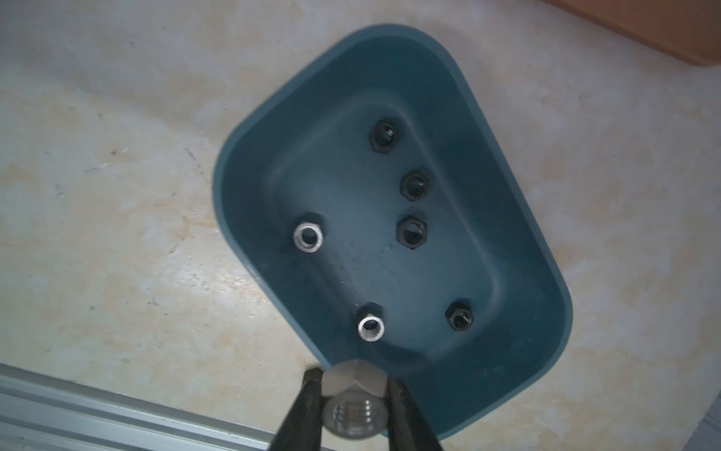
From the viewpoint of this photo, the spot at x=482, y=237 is 23 cm away.
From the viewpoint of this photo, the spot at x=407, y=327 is 24 cm away.
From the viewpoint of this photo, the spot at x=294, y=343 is 24 cm away.
